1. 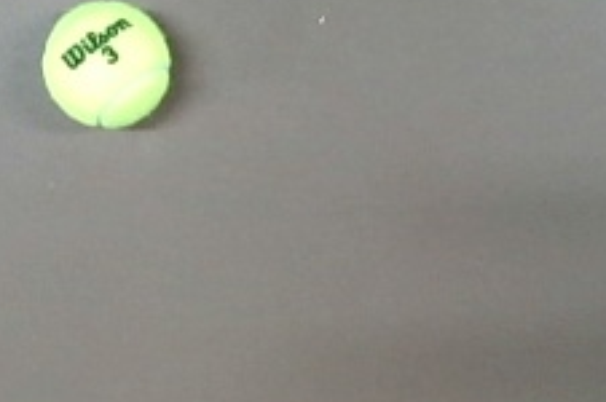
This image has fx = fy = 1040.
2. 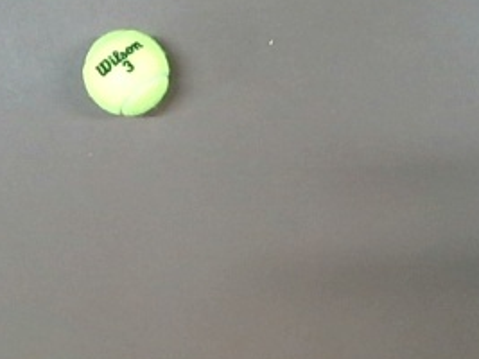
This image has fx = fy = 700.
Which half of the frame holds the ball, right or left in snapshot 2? Left
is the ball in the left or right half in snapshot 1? Left
